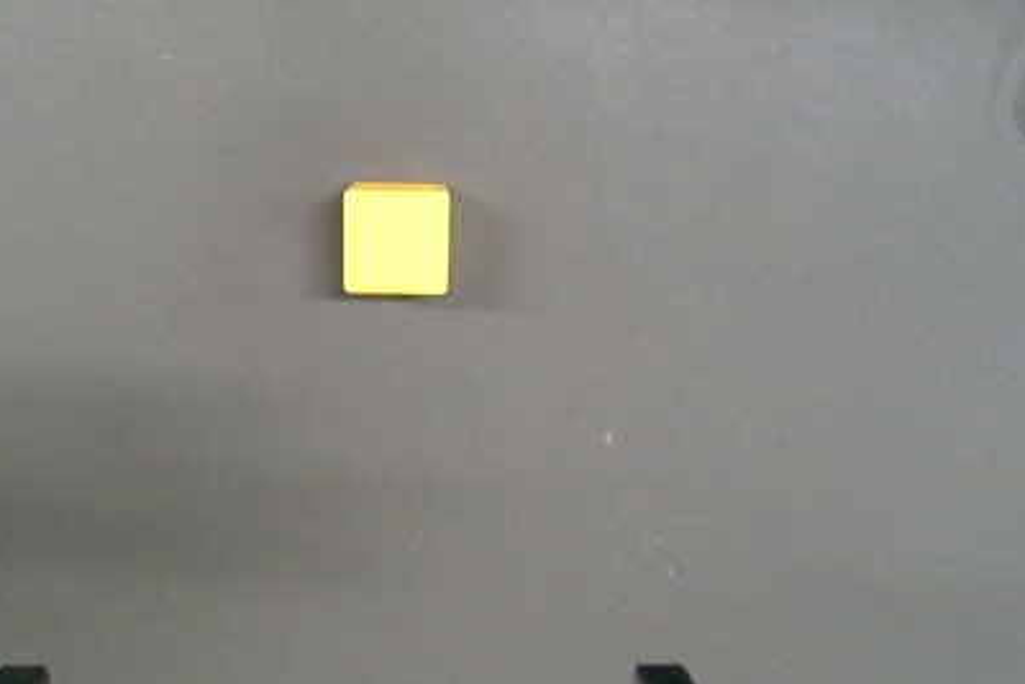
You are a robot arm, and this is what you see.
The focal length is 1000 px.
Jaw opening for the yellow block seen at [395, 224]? about 5 centimetres
